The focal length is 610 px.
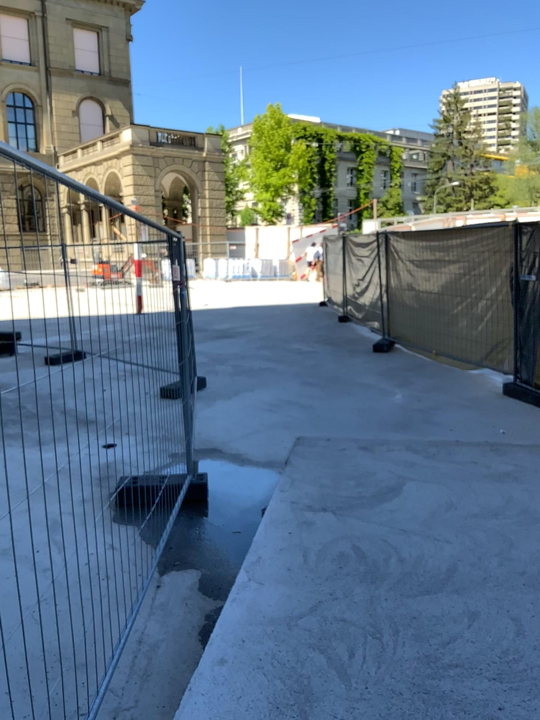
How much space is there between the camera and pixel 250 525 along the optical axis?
403cm

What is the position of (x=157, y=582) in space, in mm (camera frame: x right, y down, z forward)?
(-634, 1252, 3383)

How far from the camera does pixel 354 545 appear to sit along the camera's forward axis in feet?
11.2

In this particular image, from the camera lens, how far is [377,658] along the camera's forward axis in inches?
94.3

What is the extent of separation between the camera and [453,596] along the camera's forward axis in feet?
9.36

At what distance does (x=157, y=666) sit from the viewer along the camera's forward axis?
266 centimetres

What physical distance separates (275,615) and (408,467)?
2.34m

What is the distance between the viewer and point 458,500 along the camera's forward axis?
4074 millimetres

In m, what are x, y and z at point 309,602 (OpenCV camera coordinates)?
(0.18, 1.13, 2.82)

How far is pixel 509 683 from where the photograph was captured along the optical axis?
225 cm

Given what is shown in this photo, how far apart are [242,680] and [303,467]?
2646 millimetres

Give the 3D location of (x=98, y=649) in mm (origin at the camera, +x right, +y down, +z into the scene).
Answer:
(-774, 1308, 2717)

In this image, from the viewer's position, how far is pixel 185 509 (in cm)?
433

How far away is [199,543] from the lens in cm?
384
